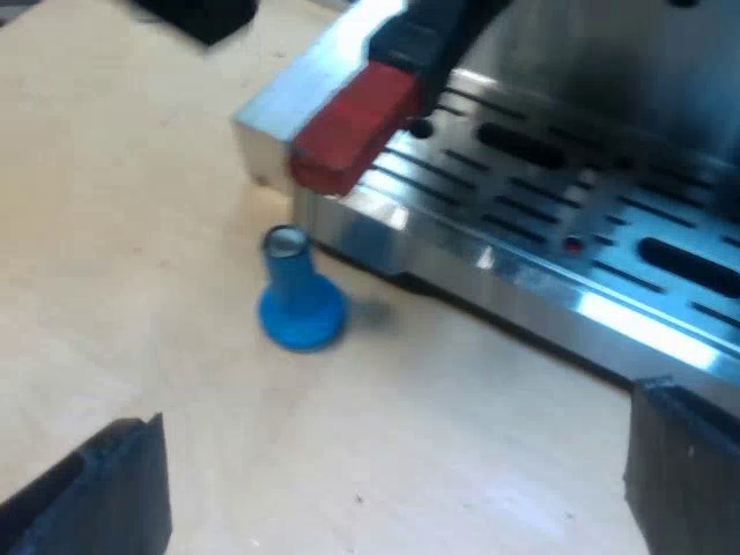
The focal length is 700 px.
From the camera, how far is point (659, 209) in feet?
1.222

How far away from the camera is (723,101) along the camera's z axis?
36.3cm

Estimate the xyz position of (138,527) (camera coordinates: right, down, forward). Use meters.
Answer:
(-0.032, 0.031, 0.094)

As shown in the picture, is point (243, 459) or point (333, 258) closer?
point (243, 459)

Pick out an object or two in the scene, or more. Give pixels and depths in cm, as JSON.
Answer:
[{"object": "drip tray", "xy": [555, 231], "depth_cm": 36.7}, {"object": "light wooden table", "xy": [139, 209], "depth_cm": 46.1}, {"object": "blue tamper", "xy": [300, 294], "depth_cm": 36.8}]

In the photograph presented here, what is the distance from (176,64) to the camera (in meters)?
0.550

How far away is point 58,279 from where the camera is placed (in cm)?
43.1

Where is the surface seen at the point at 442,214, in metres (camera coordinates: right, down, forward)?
(0.033, -0.040, 0.376)

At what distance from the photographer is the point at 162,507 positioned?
0.102 meters

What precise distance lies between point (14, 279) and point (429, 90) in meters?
0.316

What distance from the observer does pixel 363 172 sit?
0.711ft

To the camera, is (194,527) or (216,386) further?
(216,386)

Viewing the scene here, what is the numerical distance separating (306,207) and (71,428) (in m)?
0.173

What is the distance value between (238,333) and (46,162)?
0.206 m

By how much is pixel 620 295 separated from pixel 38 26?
1.688ft

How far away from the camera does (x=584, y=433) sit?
1.183 ft

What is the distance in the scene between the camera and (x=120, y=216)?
0.459 m

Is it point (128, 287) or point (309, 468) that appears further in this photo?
point (128, 287)
